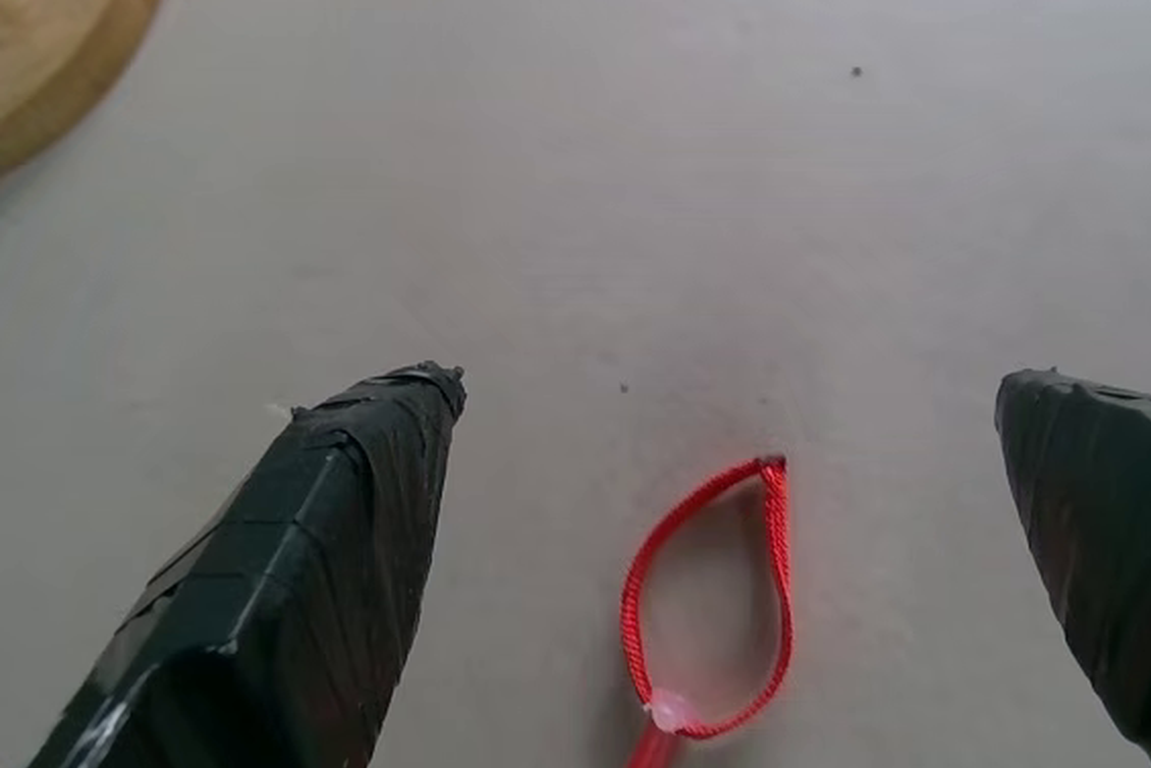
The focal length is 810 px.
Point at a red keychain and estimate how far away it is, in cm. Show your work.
Position in the image: (673, 724)
Edge pixels: (621, 631), (790, 643)
Size in the image = √((790 − 621)² + (643 − 631)²) = 169 px
True size ≈ 2.9 cm
Depth = focal length × true size / size in the image = 810 × 2.9 / 169 = 13.9 cm
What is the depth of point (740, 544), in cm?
14.9
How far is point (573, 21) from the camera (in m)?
0.21
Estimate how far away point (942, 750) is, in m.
0.13
